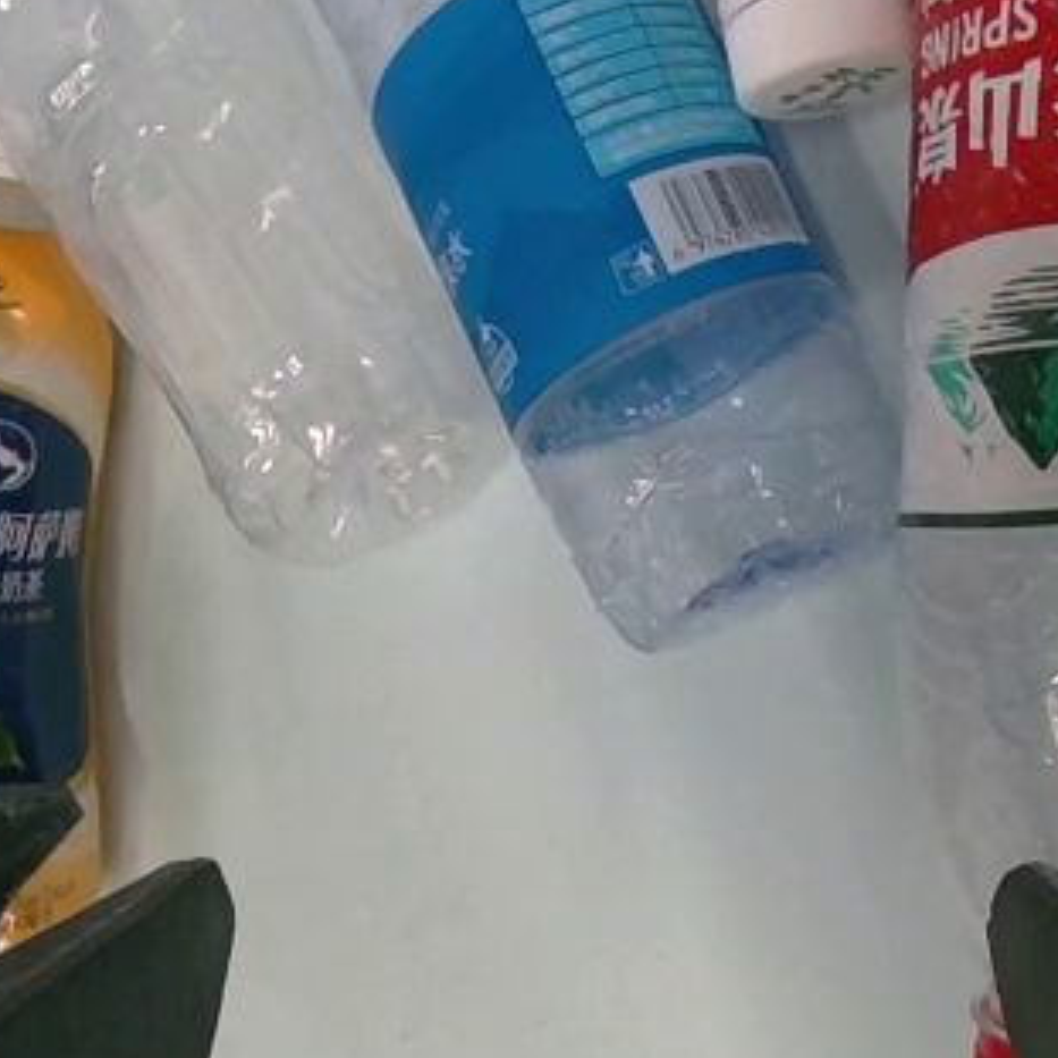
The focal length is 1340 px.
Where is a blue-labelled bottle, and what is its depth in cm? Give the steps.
Location: (637, 277)
Opposite edges: (450, 289), (767, 141)
Size in pixels = sqrt((767 - 450)**2 + (289 - 141)**2) = 350 px
True size ~ 5.9 cm
Distance from the camera = focal length * true size / size in pixels = 1340 * 5.9 / 350 = 22.6 cm
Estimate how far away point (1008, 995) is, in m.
0.144
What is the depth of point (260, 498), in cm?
26.8
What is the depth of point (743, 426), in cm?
21.3
